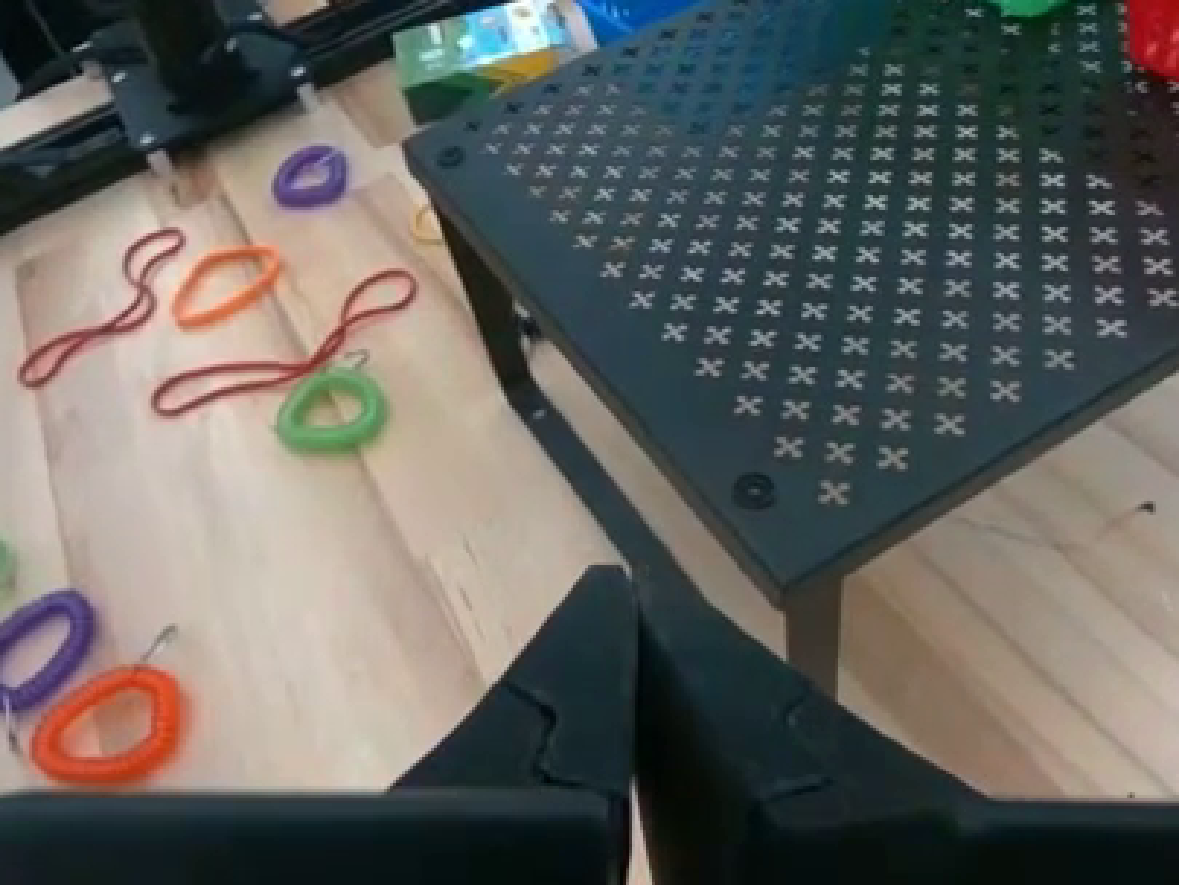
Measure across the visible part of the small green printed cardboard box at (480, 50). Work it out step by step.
Real span ≈ 10.8 cm
Edge pixels: (402, 82), (561, 19)
Span in pixels = √((561 - 402)² + (82 - 19)²) = 171 px
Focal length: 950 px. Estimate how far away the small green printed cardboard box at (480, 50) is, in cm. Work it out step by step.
Distance from the camera = focal length × real span / span in pixels = 950 × 10.8 / 171 = 60.0 cm
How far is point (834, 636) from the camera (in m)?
0.23
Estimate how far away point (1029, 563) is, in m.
0.33
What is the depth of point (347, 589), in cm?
38.2
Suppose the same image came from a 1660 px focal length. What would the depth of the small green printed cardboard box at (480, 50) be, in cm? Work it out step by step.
Distance from the camera = focal length × real span / span in pixels = 1660 × 10.8 / 171 = 104.8 cm
